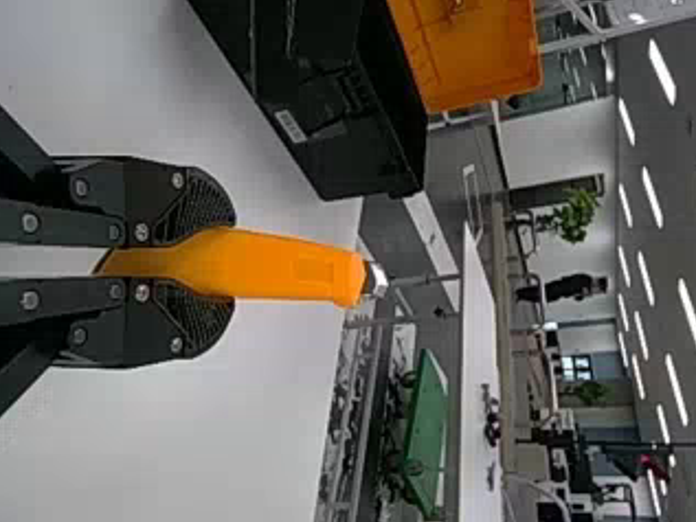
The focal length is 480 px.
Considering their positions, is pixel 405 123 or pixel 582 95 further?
pixel 582 95

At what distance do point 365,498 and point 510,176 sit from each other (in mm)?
8694

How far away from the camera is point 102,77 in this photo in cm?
38.4

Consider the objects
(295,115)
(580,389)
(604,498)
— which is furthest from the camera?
(580,389)

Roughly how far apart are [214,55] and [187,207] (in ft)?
1.266

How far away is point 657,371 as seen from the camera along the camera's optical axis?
345.91 inches

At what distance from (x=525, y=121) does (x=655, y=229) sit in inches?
121.85

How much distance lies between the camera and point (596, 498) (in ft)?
28.972

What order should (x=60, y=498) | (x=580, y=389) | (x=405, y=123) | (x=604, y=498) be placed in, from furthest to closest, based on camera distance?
1. (x=580, y=389)
2. (x=604, y=498)
3. (x=405, y=123)
4. (x=60, y=498)

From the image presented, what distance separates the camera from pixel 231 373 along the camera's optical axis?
1.544 feet

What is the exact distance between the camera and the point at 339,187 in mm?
654

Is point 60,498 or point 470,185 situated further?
point 470,185

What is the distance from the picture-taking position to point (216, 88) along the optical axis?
51.3 cm

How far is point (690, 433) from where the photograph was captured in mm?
7151

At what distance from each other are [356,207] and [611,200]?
32.987 ft

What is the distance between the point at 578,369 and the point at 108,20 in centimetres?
1185.4

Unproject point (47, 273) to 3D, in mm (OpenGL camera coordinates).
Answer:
(-196, -8, -326)

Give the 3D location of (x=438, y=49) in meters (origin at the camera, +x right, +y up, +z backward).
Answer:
(0.134, 0.314, -0.694)

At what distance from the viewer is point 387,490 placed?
2.638m

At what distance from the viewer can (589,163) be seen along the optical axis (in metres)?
9.113

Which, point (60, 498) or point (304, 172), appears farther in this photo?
point (304, 172)

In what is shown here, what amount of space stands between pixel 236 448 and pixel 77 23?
0.380 m

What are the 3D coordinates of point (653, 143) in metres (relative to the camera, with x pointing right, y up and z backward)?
(4.641, 1.792, -6.865)
